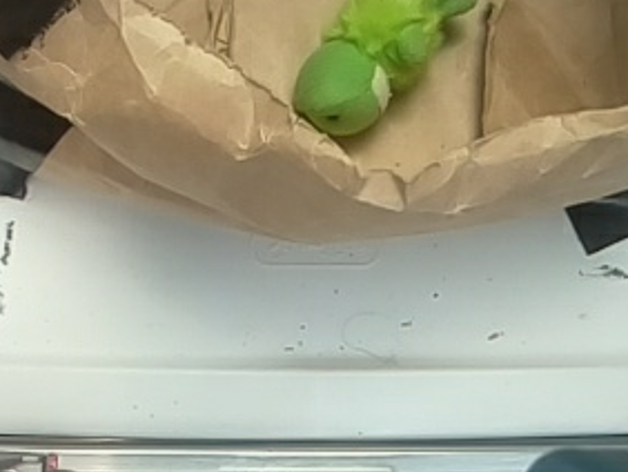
the white plastic lid at (312,321) depth value	285 mm.
the spot at pixel (479,297) distance from viewpoint	294 mm.
camera-to-spot at pixel (286,404) distance	281 mm.
the spot at pixel (535,139)/the spot at pixel (446,5) farther from lens	The spot at pixel (446,5).
the white plastic lid at (312,321) distance from the spot at pixel (535,139)	140 mm.
the spot at pixel (205,81) depth value	158 mm.
the spot at pixel (484,56) z distance from camera	300 mm.
camera range to the spot at pixel (395,14)	265 mm.
